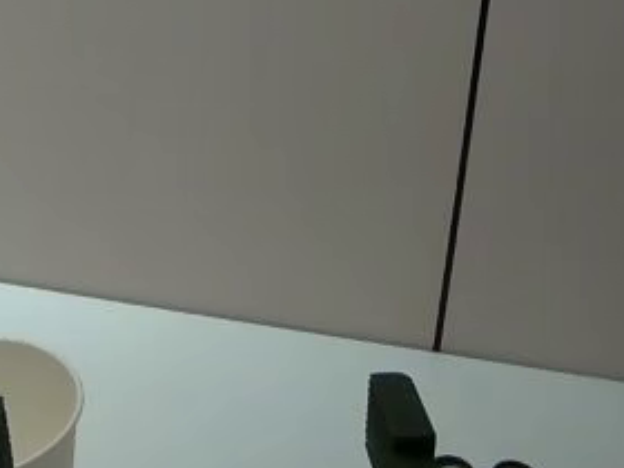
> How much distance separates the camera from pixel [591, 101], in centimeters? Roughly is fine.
50 centimeters
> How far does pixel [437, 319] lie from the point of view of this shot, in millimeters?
585 millimeters
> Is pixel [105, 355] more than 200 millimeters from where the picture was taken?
yep
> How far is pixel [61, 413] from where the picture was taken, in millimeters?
365 millimeters
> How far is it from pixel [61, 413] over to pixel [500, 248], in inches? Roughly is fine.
12 inches
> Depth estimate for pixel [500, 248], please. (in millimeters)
552 millimeters
